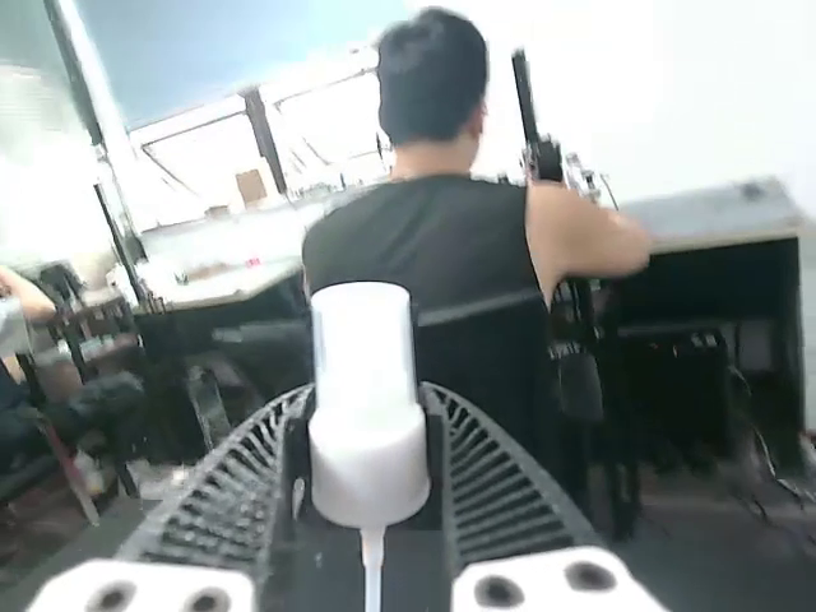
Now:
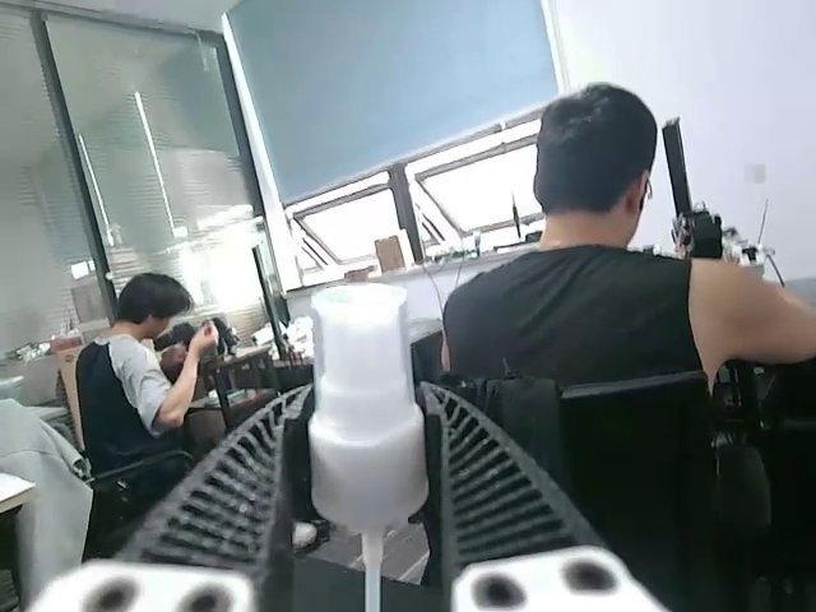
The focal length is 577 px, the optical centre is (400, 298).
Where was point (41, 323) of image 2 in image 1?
out of view
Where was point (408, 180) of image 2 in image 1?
[265, 106]
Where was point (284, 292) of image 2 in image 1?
[139, 233]
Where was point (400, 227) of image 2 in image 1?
[262, 157]
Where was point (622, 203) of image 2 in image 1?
[465, 132]
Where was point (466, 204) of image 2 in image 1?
[327, 132]
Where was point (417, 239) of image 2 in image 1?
[280, 171]
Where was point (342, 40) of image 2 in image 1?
out of view
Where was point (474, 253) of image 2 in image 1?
[340, 186]
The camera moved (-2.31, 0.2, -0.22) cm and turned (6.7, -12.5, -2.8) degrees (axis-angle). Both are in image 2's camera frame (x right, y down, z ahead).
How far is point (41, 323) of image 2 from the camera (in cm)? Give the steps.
Same point in image 1: out of view, so can't triangulate
Depth ~ 286.5 cm
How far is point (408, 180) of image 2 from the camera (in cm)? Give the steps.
Same point in image 1: (265, 106)
Lens distortion: small
Without the rotation = (265, 106) rotated by (-6.7, 12.5, 2.8) degrees = (403, 179)
Disparity in x = 403 - 408 = -5 px, too small to triangulate
Depth ~ 296.5 cm
